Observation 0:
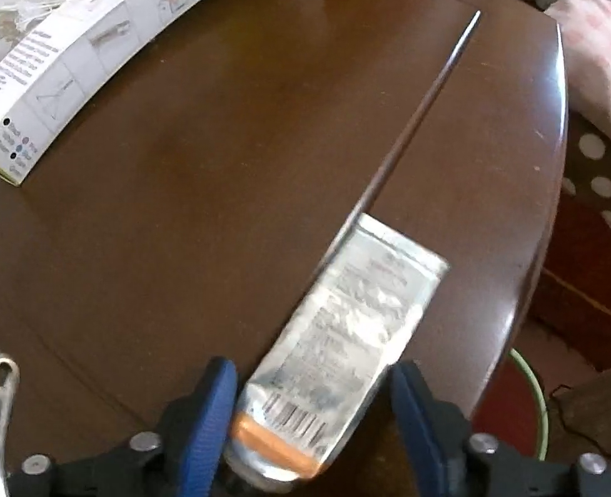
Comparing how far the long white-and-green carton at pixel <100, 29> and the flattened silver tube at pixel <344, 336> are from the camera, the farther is the long white-and-green carton.
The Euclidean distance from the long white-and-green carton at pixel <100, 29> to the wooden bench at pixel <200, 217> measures 12.1 centimeters.
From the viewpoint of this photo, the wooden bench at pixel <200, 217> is 15.2 centimeters away.
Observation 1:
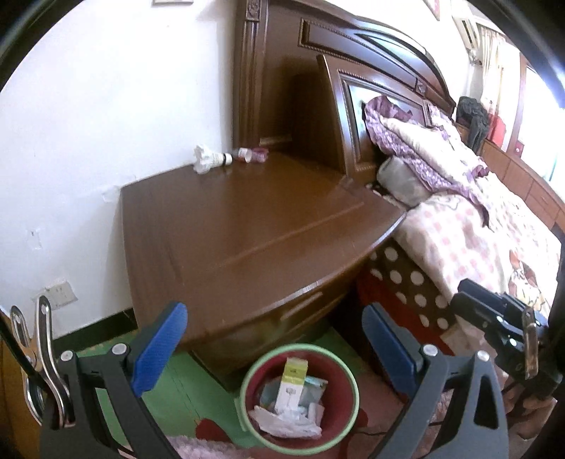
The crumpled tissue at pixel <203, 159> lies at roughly 40.0 centimeters from the camera.
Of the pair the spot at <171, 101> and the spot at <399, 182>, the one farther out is the spot at <399, 182>.
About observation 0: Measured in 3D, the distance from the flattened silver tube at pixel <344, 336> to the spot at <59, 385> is 11.4 centimeters.
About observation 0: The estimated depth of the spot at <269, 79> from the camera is 18.6 centimeters.
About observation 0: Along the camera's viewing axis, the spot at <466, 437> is 7.6 centimeters out.
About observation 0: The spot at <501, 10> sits 23.1 centimeters from the camera.
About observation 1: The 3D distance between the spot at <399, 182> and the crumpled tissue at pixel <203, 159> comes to 47.0 centimeters.
